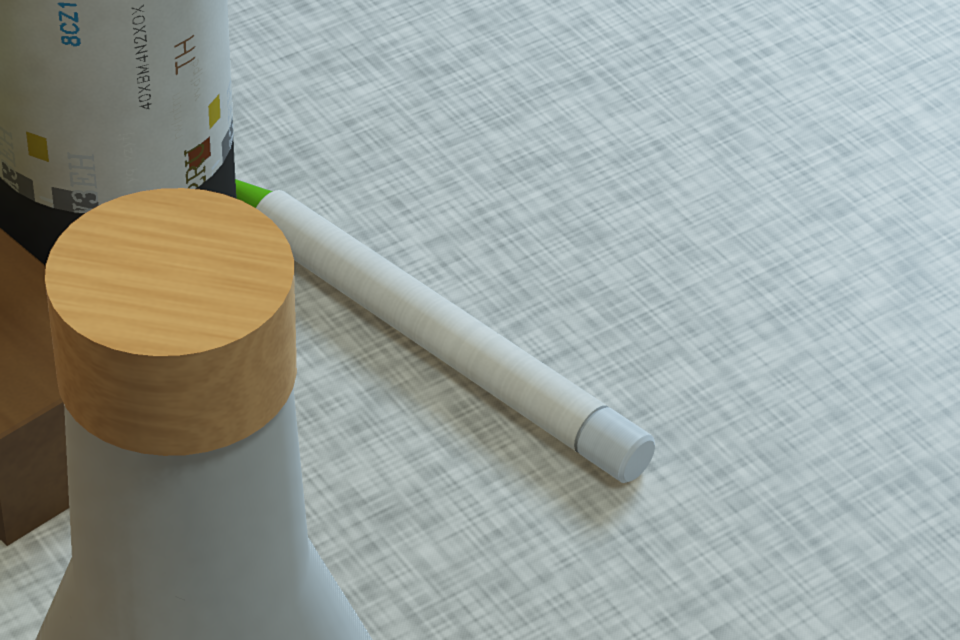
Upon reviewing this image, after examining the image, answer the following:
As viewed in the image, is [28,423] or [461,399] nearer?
[28,423]

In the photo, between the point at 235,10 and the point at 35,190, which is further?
the point at 235,10

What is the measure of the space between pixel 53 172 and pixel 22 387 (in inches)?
2.25

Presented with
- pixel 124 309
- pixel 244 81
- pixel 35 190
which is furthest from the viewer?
pixel 244 81

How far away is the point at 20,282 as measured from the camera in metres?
0.592

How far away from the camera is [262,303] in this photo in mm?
305

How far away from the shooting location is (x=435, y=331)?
24.37 inches

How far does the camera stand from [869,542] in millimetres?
588

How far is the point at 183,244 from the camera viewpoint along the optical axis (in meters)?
0.312

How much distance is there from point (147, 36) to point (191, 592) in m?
0.266

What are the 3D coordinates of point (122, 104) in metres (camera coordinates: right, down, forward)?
(-0.081, -0.049, 0.581)

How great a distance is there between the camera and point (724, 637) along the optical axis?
1.859 ft

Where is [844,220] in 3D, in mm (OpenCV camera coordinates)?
(96, -26, 669)

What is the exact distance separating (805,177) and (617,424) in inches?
4.73

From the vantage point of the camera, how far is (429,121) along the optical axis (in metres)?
0.694

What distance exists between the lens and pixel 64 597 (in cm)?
34.6

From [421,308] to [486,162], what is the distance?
2.89 inches
